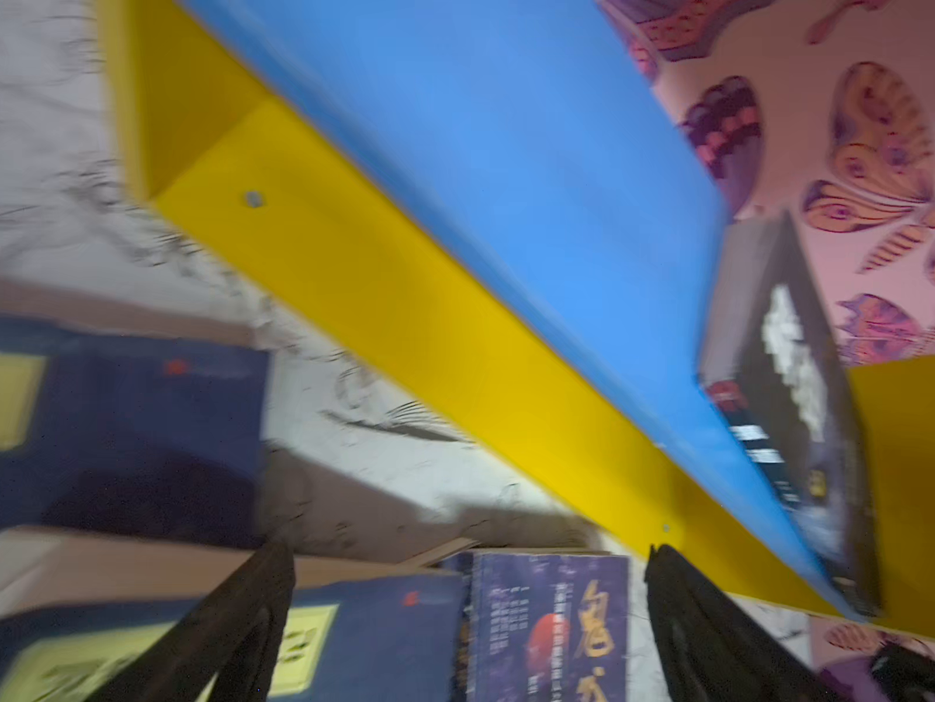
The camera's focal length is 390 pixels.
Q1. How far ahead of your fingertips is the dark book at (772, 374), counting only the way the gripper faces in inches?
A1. Approximately 4.9 inches.

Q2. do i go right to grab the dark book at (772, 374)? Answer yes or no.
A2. Yes.

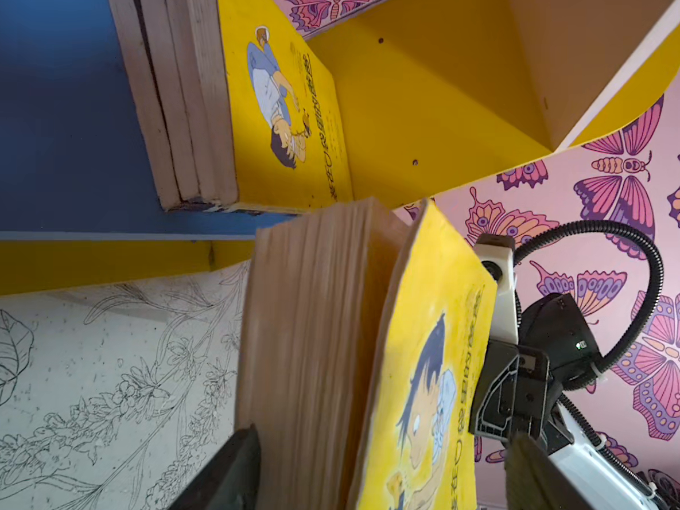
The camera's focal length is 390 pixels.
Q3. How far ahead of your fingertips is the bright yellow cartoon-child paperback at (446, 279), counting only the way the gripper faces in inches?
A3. Approximately 1.5 inches.

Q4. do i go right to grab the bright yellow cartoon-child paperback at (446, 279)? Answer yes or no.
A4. Yes.

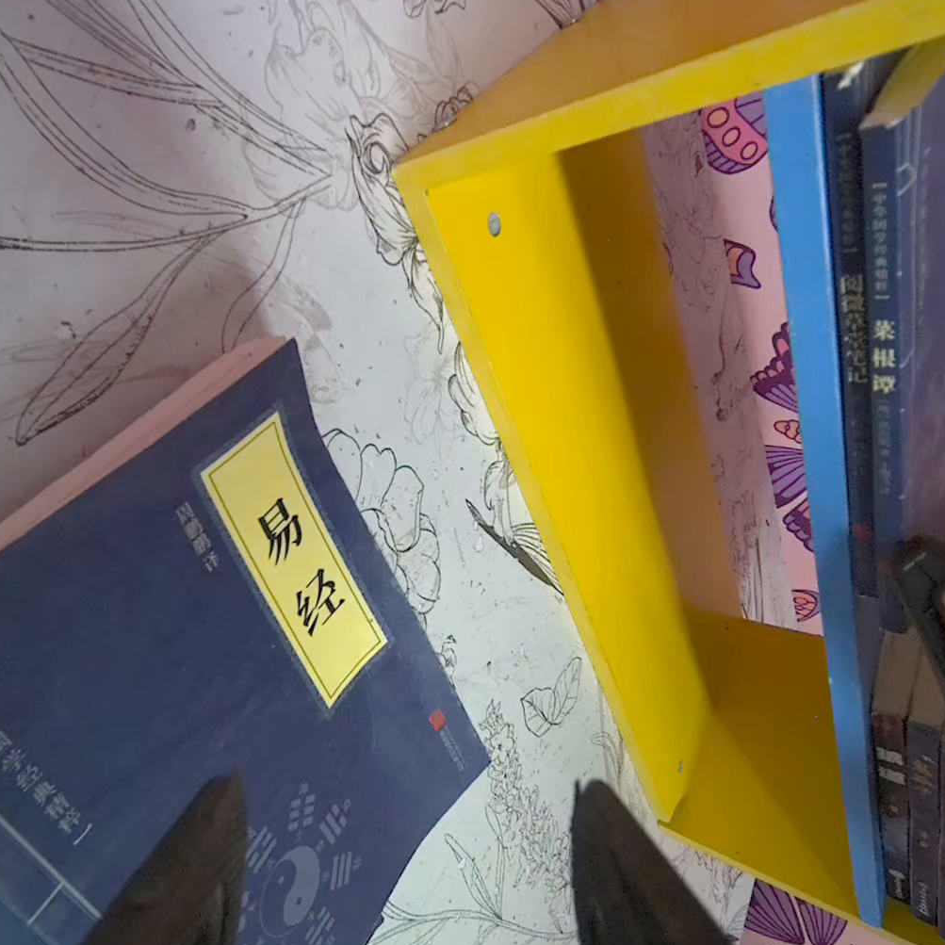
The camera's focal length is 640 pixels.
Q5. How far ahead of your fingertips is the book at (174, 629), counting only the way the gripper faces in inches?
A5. Approximately 2.8 inches.

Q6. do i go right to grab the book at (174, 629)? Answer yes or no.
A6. No.

